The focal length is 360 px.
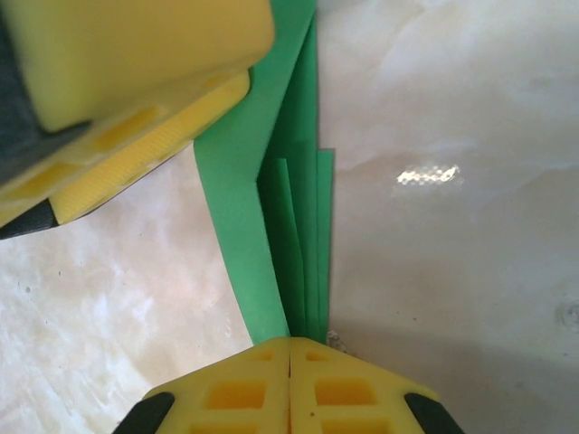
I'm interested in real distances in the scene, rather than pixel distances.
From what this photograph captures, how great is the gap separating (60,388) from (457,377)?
19.1 centimetres

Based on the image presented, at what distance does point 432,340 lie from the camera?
0.080 metres

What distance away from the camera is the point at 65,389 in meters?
0.177

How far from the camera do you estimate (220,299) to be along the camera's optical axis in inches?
4.48

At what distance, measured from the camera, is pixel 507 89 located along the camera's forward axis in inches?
2.67

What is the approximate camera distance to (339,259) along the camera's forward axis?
90 millimetres

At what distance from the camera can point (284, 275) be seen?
96mm

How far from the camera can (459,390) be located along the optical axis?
0.258 feet

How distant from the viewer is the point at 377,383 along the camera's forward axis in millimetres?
67

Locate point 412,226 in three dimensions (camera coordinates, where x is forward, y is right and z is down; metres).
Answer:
(0.080, 0.028, 0.001)

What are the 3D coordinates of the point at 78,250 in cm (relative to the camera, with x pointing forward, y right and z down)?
(15.5, -9.3, 1.3)

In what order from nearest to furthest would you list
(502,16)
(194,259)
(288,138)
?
(502,16) < (288,138) < (194,259)

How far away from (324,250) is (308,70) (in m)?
0.044

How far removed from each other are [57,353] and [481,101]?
208 mm

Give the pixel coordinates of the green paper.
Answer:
(298, 208)

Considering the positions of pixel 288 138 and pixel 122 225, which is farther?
pixel 122 225

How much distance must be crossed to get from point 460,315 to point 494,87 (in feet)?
0.155

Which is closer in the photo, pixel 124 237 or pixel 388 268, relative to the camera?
pixel 388 268
